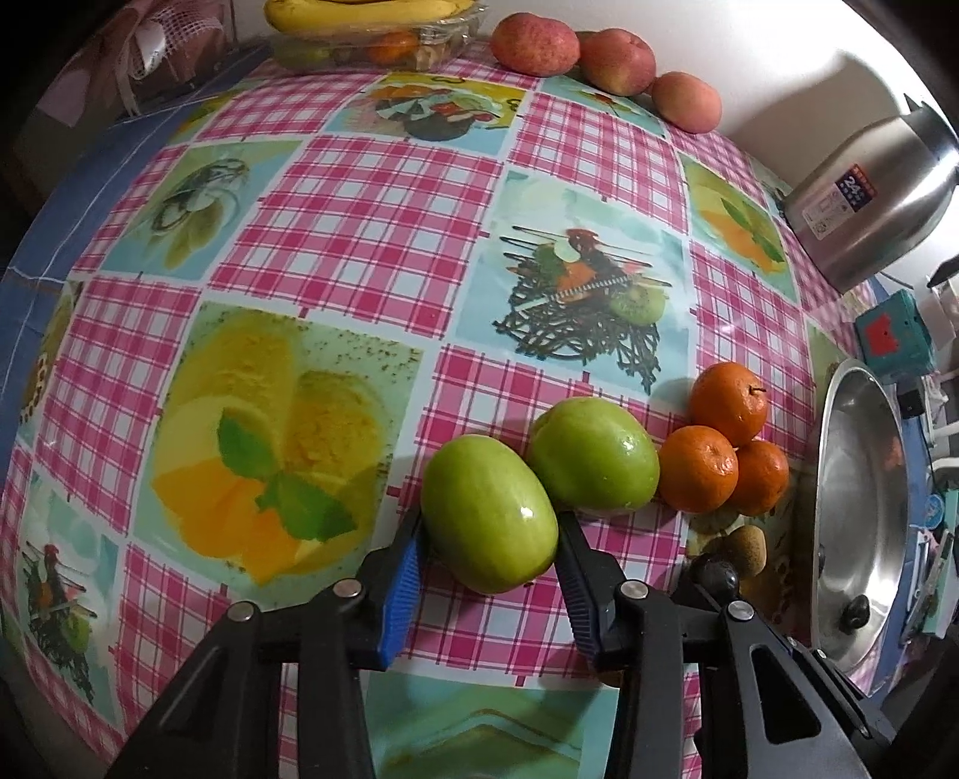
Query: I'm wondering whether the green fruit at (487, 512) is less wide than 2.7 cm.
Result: no
